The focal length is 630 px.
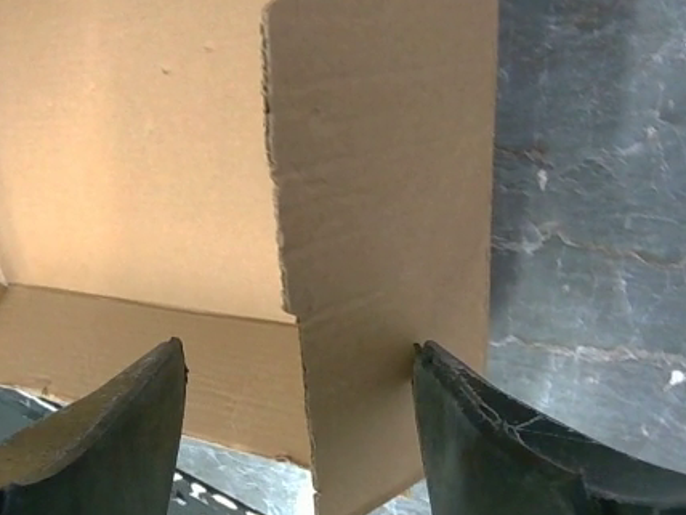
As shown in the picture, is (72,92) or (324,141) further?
(72,92)

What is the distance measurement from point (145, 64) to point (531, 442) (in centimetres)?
22.5

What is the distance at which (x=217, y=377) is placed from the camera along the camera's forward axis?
0.847 feet

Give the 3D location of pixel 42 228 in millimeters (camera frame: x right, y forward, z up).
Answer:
(-156, 317, 15)

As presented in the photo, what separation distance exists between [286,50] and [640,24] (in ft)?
0.39

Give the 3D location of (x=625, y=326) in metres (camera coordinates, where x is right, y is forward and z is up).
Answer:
(0.094, 0.212, -0.023)

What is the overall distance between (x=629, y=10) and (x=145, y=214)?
8.01 inches

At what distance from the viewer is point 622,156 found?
19.7cm

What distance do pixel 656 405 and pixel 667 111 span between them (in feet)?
0.32

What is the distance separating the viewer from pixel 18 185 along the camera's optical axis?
31.4 centimetres

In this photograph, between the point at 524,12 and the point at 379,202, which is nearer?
the point at 379,202

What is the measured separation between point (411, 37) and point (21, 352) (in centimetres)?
25.6

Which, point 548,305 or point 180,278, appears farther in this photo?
point 180,278

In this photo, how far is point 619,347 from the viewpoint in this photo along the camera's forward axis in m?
0.21

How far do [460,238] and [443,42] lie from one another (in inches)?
2.03

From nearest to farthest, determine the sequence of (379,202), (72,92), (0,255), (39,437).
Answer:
1. (39,437)
2. (379,202)
3. (72,92)
4. (0,255)

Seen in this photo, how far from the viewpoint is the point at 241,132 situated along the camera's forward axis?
247mm

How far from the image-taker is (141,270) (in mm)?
294

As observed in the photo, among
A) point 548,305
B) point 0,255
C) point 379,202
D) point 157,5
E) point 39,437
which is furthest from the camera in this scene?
point 0,255

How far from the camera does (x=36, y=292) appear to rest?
331 millimetres

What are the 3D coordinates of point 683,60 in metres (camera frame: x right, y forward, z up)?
(0.095, 0.183, 0.055)

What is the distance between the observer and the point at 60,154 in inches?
11.52

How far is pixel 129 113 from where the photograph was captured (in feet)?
0.88
